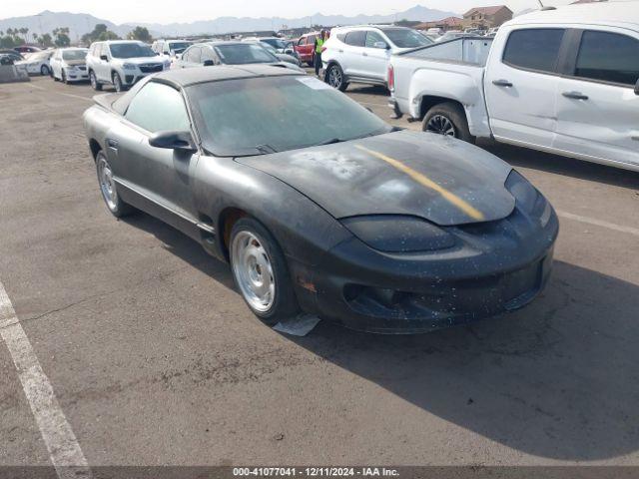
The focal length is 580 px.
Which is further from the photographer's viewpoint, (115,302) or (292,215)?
(115,302)

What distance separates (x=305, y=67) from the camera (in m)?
25.7

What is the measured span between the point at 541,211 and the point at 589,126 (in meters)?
3.07

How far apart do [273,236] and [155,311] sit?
120 cm

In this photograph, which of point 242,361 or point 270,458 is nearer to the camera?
point 270,458

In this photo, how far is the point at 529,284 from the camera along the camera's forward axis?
3250 millimetres

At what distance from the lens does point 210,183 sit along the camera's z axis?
12.5 feet

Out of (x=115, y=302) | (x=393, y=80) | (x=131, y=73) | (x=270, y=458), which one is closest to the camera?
(x=270, y=458)

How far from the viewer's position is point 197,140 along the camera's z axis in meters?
4.08

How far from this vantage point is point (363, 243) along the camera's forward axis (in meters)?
3.02

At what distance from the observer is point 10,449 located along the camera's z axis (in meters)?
2.75

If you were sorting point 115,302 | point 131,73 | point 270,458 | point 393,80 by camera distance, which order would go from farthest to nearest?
1. point 131,73
2. point 393,80
3. point 115,302
4. point 270,458

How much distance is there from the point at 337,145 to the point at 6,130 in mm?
11202

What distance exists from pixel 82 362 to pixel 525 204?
283cm

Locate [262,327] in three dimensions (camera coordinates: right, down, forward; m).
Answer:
(-0.37, 0.57, 3.70)

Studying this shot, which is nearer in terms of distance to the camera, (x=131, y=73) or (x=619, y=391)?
(x=619, y=391)

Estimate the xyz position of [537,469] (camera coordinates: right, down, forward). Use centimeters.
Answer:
(94, 100, 249)

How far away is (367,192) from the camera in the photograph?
3.30 meters

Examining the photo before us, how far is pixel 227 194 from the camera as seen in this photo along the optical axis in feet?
11.9

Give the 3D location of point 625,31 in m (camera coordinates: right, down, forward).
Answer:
(3.07, -2.09, 5.78)

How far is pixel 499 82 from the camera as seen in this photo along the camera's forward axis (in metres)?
6.86

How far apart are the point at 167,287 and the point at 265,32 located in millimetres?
71384

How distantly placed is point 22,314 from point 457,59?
23.0 feet
